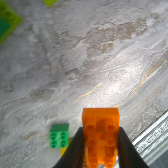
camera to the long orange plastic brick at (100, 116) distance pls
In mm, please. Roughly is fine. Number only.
79
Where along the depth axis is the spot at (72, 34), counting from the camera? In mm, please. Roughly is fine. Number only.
157
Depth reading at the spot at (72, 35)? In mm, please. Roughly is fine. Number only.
157
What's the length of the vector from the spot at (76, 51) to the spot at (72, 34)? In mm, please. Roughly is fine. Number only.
26
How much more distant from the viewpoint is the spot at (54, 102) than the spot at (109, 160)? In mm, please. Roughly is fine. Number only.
96
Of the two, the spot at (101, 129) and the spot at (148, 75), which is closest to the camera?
spot at (101, 129)
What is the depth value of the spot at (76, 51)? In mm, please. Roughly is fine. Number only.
164
